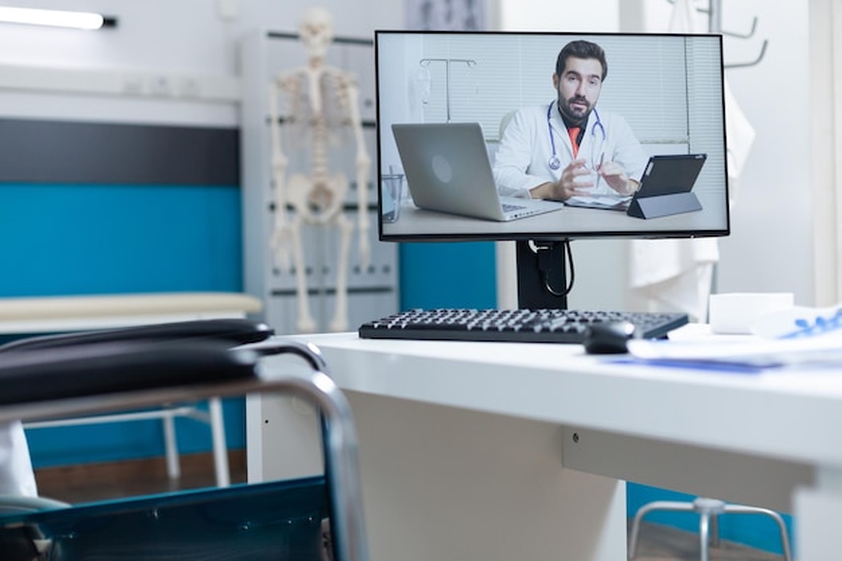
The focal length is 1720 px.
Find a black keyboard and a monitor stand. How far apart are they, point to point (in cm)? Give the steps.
Black keyboard: at (513, 324), depth ≈ 243.1 cm
Monitor stand: at (542, 275), depth ≈ 290.5 cm
Difference across the image ≈ 10.4 cm
Depth difference = 290.5 - 243.1 = 47.4 cm
Distance = √(difference across the image² + depth difference²) = √(10.4² + 47.4²) = 48.5 cm
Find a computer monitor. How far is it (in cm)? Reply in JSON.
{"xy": [537, 143], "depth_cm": 282.9}
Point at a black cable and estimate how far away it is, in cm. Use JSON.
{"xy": [549, 265], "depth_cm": 290.1}
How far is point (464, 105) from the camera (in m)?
2.84
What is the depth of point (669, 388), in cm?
194.1
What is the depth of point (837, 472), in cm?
184.6
